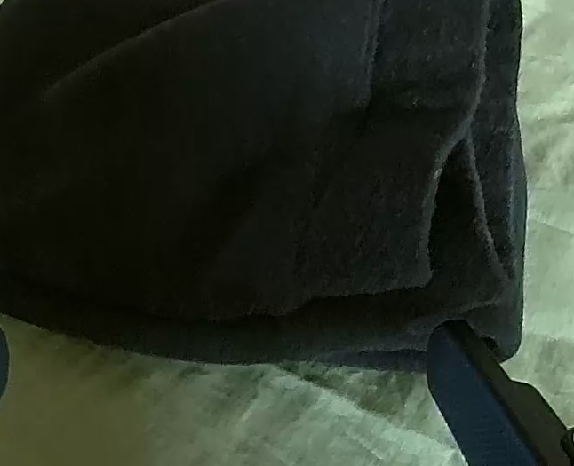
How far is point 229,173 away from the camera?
14.5cm

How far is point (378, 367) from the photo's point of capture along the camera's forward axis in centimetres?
15.3

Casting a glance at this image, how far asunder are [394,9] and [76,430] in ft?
0.494

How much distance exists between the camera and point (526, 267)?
16.6 centimetres

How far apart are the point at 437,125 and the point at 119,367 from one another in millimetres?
118

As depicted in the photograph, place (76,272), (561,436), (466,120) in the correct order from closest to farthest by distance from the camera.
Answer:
(561,436)
(466,120)
(76,272)

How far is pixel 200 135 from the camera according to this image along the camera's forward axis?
0.147 m

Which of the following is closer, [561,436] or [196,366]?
[561,436]

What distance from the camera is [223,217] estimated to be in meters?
0.139

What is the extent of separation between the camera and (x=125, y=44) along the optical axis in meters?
0.162

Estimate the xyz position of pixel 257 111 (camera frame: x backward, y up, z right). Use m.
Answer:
(-0.143, 0.032, -0.008)

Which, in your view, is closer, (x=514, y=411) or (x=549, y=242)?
(x=514, y=411)

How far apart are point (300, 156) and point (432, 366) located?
0.060 m

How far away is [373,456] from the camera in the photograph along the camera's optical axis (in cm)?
13.9

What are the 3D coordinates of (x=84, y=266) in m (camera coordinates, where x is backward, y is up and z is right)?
(-0.145, -0.010, -0.056)

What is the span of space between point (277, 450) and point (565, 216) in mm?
121

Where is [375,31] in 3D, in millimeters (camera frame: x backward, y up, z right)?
(-132, 51, 24)

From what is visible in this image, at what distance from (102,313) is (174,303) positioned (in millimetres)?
24

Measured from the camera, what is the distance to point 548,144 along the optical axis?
193 mm

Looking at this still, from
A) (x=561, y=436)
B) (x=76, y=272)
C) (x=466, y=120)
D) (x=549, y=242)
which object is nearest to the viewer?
(x=561, y=436)

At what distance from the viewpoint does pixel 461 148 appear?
0.120m

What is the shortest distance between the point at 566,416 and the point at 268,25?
0.140 metres

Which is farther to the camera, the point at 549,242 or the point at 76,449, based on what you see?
the point at 549,242
